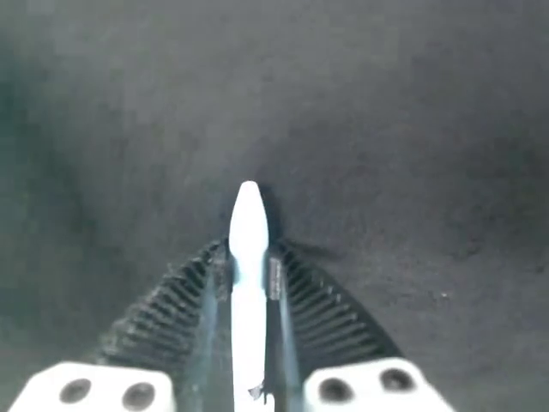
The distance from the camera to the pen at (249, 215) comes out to twelve centimetres.
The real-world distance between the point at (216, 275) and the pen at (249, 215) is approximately two centimetres.
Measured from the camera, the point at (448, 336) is fourteen centimetres away.
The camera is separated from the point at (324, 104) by ten centimetres.
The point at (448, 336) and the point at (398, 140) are eight centimetres apart.
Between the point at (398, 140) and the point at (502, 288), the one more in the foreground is the point at (398, 140).
